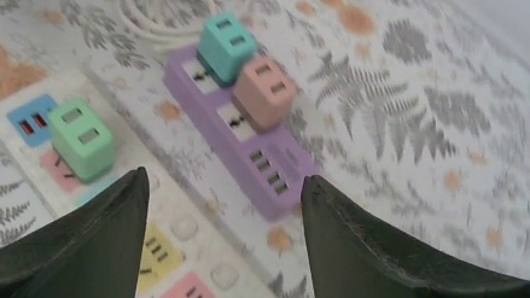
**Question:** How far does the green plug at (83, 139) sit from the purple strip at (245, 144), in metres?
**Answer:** 0.128 m

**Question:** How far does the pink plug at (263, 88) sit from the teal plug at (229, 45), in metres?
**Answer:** 0.044 m

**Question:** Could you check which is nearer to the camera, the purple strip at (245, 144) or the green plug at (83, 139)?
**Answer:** the green plug

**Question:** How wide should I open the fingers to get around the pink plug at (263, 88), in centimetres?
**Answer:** 4.5 cm

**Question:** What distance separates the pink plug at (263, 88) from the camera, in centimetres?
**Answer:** 34.1 cm

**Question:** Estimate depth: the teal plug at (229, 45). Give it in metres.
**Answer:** 0.355 m

